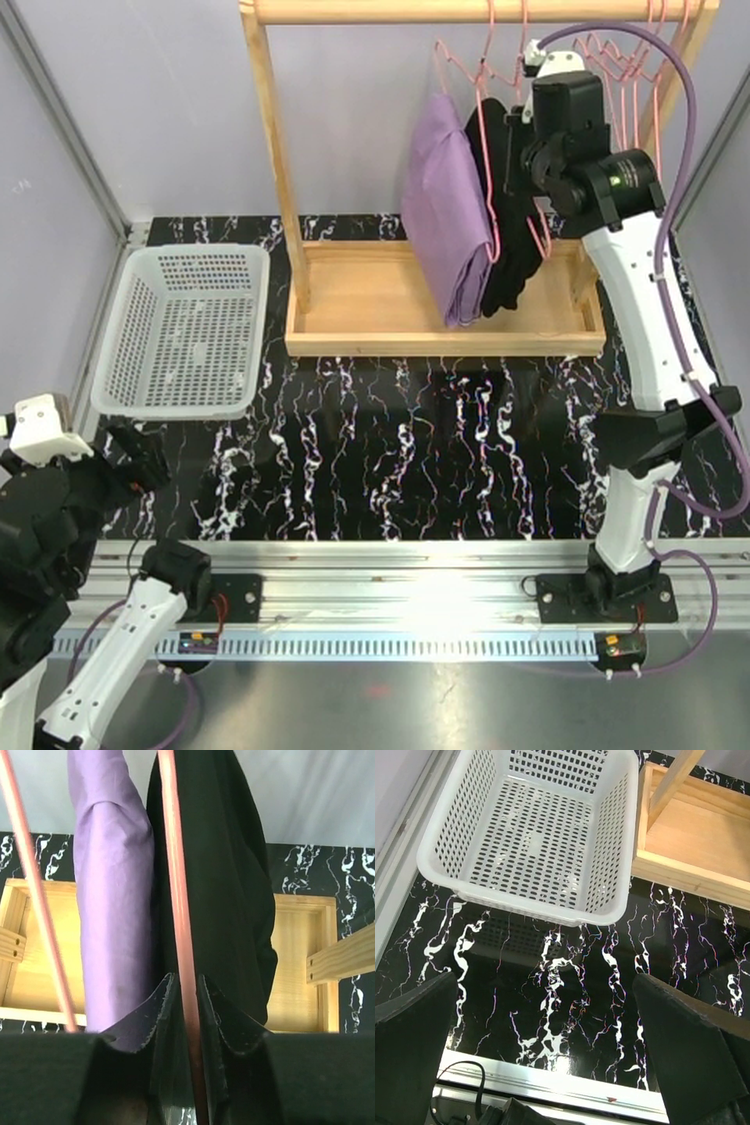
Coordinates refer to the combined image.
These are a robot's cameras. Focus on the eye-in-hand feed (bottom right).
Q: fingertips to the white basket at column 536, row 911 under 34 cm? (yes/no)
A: yes
